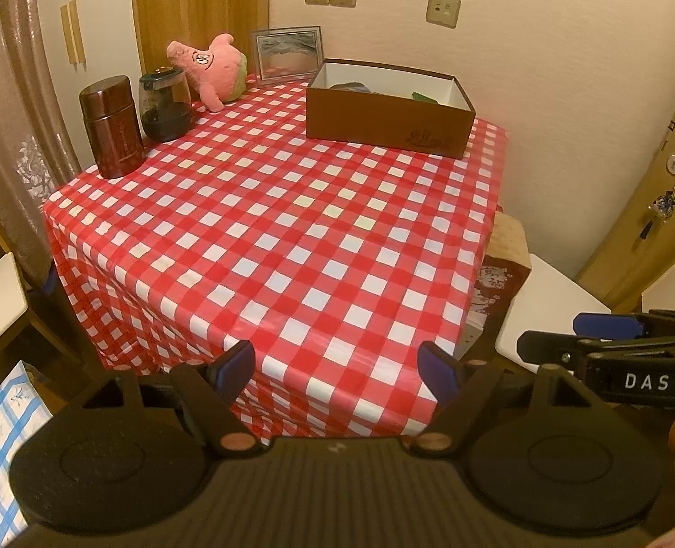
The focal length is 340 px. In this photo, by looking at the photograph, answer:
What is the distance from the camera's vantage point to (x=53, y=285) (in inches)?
46.05

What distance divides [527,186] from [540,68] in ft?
1.226

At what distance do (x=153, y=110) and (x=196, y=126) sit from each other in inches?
4.95

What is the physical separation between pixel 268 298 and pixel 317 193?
0.225 meters

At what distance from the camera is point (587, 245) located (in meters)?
0.893

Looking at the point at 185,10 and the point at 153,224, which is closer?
the point at 153,224

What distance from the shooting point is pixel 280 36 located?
775 mm

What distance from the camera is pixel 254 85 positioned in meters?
0.855

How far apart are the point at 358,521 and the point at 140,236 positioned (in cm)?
52.6

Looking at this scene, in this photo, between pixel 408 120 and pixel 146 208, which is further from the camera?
pixel 408 120

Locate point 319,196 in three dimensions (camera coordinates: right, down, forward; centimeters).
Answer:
(-3.0, -12.7, 54.1)

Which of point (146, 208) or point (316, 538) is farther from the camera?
point (146, 208)

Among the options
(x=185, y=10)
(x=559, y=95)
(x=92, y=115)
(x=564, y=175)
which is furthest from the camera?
(x=564, y=175)

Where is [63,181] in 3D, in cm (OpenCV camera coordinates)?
(-128.5, -42.0, 112.9)

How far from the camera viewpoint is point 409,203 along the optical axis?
547 millimetres

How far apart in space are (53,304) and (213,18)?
136.4 cm

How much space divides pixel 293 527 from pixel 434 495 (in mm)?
24

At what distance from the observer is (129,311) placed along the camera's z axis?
48.4 centimetres

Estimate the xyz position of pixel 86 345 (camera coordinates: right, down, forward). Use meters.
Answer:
(-1.005, 0.294, 1.044)

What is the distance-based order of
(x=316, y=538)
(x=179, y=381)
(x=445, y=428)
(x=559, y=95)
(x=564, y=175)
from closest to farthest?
(x=316, y=538)
(x=445, y=428)
(x=179, y=381)
(x=559, y=95)
(x=564, y=175)

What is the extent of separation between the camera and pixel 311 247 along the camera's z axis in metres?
0.465

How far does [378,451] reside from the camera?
59 mm

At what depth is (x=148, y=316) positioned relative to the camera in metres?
0.438
